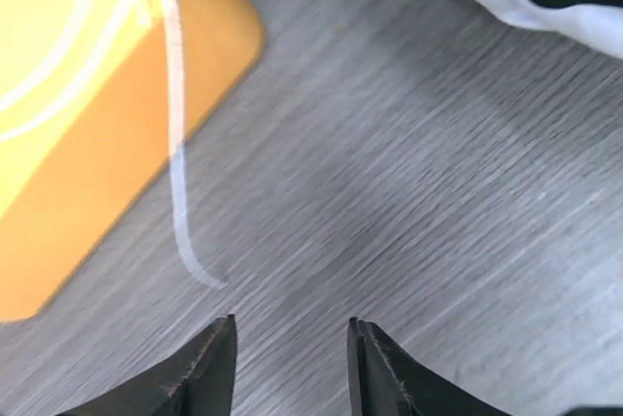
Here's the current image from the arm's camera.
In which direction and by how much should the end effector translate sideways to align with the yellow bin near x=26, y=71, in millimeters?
left: 130 millimeters
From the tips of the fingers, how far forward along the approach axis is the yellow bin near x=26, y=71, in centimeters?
approximately 14.6 centimeters
